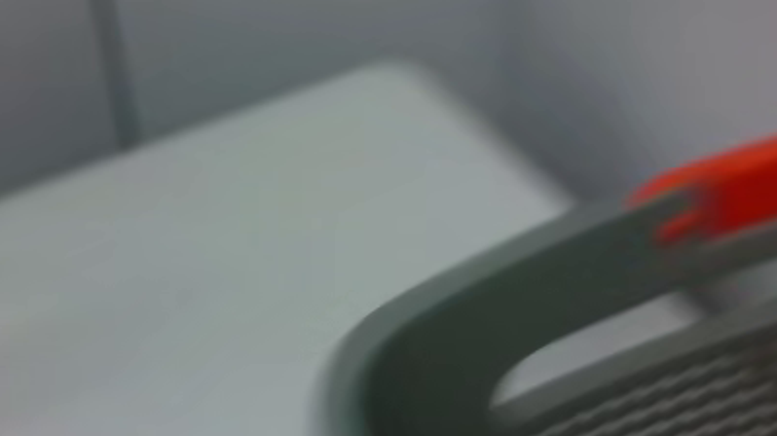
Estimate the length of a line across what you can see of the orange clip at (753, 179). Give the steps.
Physical size ≈ 2.4 cm
Endpoints: (743, 144), (766, 221)
Size in the image = √((766 − 743)² + (221 − 144)²) = 80 px
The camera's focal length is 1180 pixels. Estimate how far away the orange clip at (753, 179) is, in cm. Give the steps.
Depth = focal length × physical size / size in the image = 1180 × 2.4 / 80 = 35.4 cm
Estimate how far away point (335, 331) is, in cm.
58.7
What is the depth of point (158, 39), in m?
0.76
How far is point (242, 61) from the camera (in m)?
0.79
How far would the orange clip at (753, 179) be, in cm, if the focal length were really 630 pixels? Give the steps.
Depth = focal length × physical size / size in the image = 630 × 2.4 / 80 = 18.9 cm
